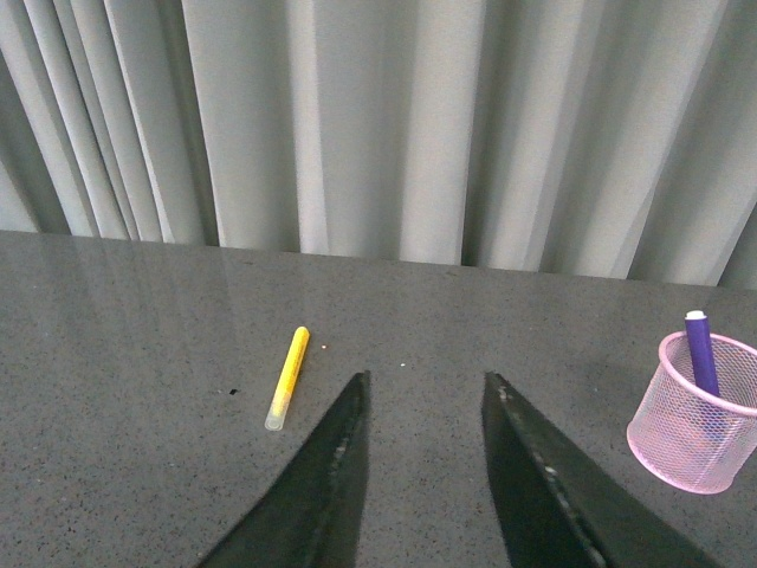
Operator question: how far should I jog the arm left/right and up/down to center on the pink cup seen at [697, 417] (centimeters)?
Answer: right by 22.1, then down by 17.7
How far is it, along the gripper's heading, from the fingertips to the pink cup seen at [697, 417] (centimeters)? Digits only.
Answer: 16.8
